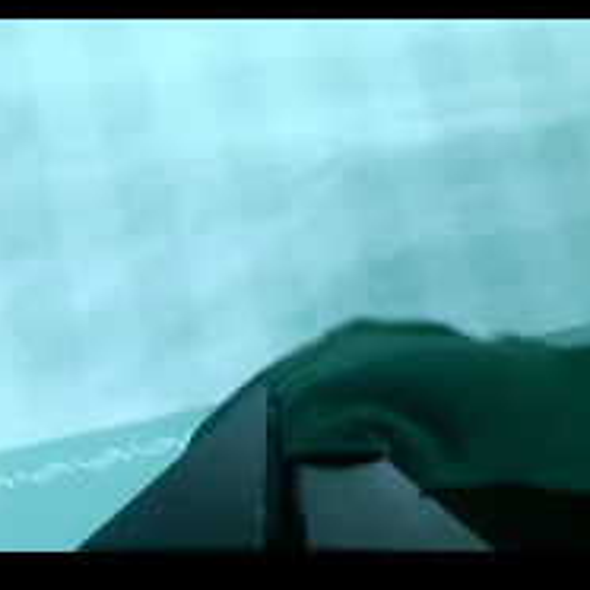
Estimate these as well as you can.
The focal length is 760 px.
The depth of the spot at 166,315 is 50 centimeters.
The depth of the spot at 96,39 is 54 centimeters.
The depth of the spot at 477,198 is 56 centimeters.
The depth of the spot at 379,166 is 55 centimeters.
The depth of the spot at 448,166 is 56 centimeters.
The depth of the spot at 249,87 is 55 centimeters.
